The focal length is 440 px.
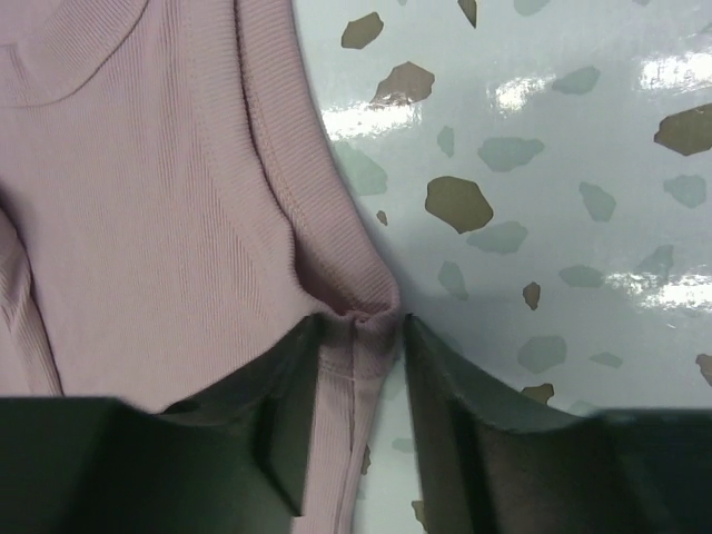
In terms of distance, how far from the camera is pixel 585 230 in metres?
0.122

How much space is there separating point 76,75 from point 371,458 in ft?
0.649

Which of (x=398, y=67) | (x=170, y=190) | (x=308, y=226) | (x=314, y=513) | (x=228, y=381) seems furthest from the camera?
(x=314, y=513)

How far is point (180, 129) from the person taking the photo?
16.2cm

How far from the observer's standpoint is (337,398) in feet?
0.553

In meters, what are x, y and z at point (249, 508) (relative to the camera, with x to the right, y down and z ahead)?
(-0.018, 0.037, 0.068)

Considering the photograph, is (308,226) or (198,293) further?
(198,293)

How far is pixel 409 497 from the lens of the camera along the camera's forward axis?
178 millimetres

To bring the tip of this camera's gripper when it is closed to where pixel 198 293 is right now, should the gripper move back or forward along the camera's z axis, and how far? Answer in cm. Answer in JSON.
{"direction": "forward", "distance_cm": 3.6}

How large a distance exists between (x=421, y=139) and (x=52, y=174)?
175 mm

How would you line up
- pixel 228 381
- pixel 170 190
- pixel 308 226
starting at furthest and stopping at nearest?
pixel 170 190 → pixel 308 226 → pixel 228 381

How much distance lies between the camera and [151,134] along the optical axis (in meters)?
0.169

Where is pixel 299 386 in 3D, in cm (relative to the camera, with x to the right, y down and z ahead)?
(-1.6, 2.7, 10.6)

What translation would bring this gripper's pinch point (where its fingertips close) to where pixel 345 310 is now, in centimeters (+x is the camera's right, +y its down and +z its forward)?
(-0.5, -0.5, 0.6)

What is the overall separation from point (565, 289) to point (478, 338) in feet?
0.104

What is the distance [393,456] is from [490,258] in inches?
3.62

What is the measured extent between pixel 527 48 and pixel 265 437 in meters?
0.113

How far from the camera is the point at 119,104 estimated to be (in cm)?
17.2

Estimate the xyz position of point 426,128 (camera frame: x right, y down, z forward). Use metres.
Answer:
(0.019, -0.044, 0.131)

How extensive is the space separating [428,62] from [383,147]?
0.028m

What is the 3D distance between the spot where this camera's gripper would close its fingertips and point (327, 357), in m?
0.021

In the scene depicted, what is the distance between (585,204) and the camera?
120 millimetres

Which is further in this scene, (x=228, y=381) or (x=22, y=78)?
(x=22, y=78)

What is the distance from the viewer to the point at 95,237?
20.2 centimetres

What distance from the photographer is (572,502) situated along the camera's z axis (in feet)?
0.125

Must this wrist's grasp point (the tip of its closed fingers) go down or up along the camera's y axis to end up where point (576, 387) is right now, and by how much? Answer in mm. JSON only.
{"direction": "down", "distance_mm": 18}

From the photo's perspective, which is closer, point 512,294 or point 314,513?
point 512,294
